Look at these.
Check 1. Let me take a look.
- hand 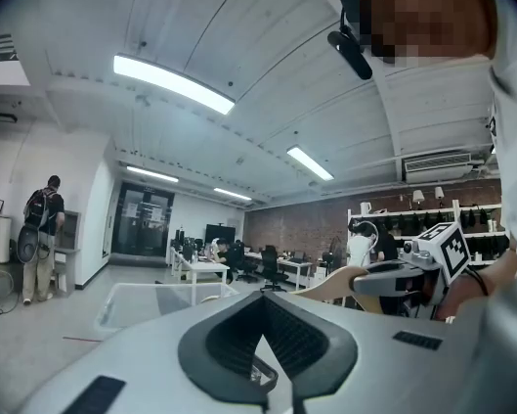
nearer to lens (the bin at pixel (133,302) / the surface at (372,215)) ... The bin at pixel (133,302)
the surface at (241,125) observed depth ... 2.14 m
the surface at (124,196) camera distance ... 3.99 m
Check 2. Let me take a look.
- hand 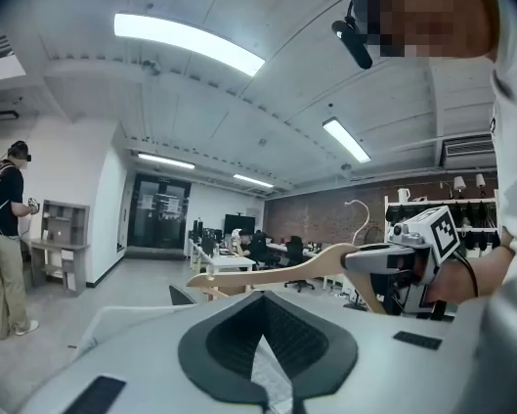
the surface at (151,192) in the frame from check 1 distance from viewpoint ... 4.62 m
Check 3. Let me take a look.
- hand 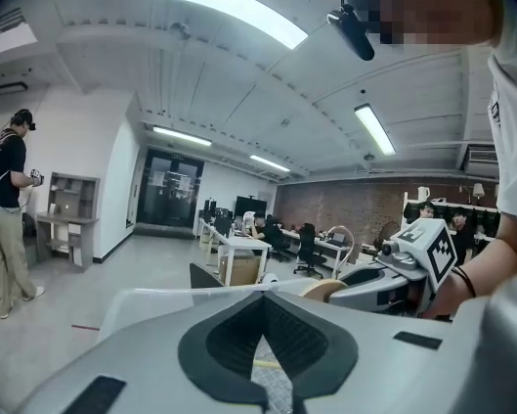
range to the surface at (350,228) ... 3.31 m
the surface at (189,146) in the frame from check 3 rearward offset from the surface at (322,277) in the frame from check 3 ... 0.90 m
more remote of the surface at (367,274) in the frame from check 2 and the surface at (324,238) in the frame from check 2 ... The surface at (324,238) in the frame from check 2
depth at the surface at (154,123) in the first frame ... 1.98 m
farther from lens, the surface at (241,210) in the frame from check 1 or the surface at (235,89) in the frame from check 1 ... The surface at (241,210) in the frame from check 1
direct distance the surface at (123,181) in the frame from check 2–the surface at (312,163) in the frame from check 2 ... 4.60 m
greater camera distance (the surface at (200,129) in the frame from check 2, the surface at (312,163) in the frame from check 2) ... The surface at (312,163) in the frame from check 2
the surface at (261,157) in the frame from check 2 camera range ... 3.45 m
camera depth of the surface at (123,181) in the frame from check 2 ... 2.83 m
